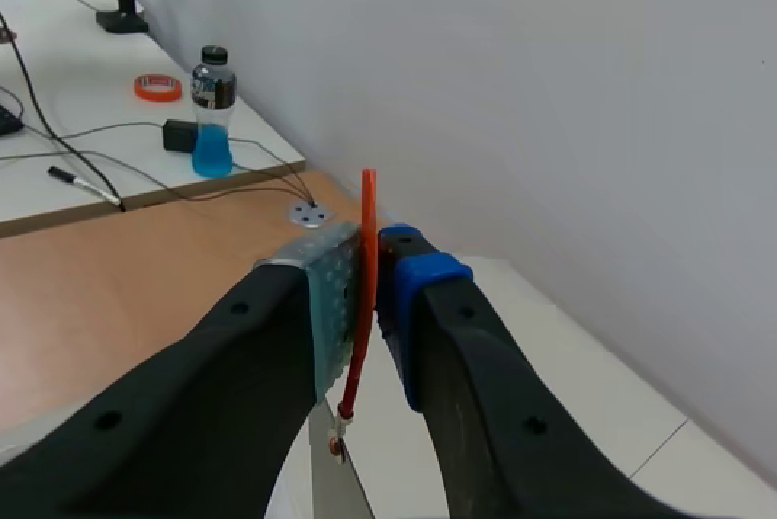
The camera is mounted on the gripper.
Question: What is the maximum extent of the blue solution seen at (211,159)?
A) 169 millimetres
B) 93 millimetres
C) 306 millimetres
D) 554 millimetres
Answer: B)

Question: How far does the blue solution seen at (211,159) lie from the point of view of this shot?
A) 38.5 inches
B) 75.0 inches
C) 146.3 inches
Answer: A)

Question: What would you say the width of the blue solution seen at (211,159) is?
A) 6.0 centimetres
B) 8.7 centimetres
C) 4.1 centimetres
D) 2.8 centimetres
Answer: A)

